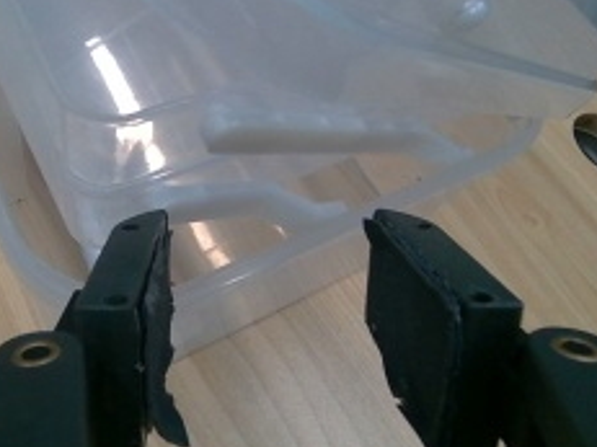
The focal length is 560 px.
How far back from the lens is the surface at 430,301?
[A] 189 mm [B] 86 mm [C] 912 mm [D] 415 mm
[B] 86 mm
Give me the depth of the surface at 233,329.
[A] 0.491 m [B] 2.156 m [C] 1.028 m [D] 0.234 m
[D] 0.234 m
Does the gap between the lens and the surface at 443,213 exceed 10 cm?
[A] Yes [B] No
[A] Yes
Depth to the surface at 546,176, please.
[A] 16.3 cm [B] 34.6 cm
[B] 34.6 cm
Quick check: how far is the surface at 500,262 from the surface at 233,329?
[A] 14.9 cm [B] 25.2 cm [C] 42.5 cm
[A] 14.9 cm
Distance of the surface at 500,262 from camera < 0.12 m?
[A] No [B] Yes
[A] No
